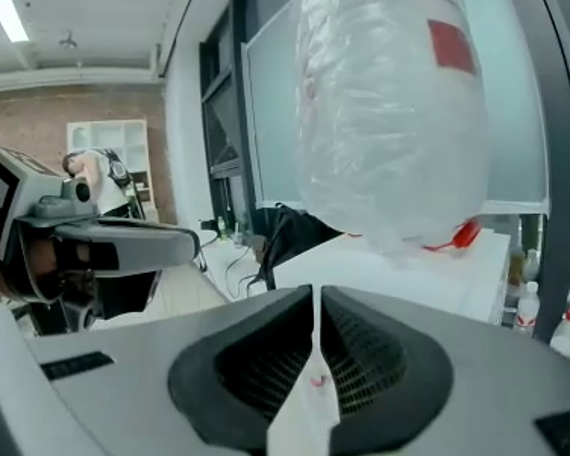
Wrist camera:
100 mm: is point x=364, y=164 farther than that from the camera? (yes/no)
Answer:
yes
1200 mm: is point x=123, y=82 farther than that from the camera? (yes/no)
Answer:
yes
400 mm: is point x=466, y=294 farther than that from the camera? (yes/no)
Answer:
no
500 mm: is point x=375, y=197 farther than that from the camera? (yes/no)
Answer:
no
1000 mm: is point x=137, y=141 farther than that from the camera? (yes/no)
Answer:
yes
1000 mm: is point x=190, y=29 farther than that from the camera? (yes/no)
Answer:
yes
